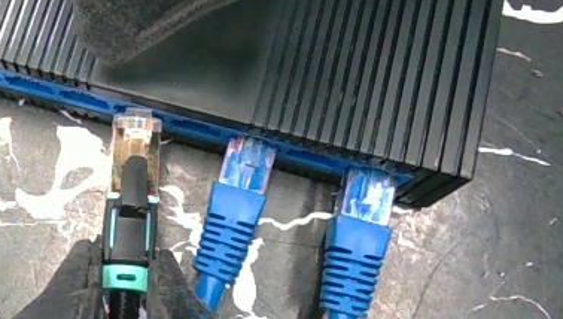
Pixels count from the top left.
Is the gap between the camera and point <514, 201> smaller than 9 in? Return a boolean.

true

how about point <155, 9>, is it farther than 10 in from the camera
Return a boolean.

false

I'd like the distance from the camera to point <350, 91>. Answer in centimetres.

Depth: 15.4 cm.

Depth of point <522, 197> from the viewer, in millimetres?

186 mm from the camera.

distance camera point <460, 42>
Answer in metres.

The depth is 0.162 m.

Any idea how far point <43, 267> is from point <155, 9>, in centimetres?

It comes to 7.6 cm.

